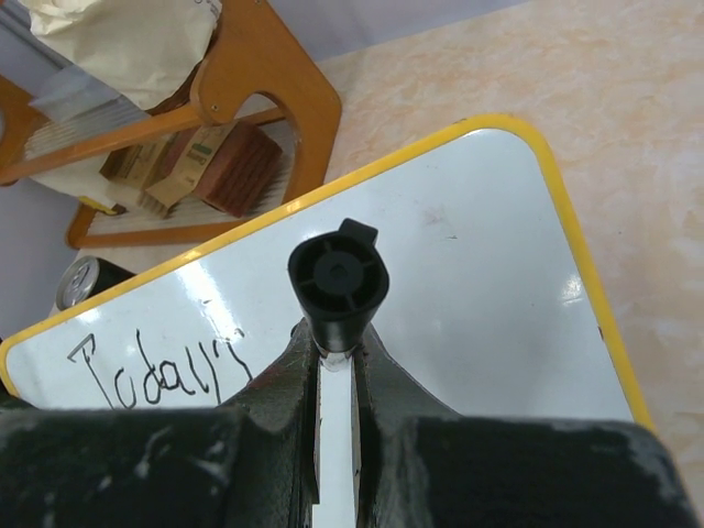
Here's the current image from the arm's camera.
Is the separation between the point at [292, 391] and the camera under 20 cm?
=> yes
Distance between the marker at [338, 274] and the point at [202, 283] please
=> That's roughly 16.6 cm.
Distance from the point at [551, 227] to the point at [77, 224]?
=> roughly 76.9 cm
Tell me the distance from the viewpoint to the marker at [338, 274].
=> Approximately 7.3 cm.
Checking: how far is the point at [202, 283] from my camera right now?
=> Approximately 22.2 cm.
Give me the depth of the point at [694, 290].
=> 27.6 cm, roughly.
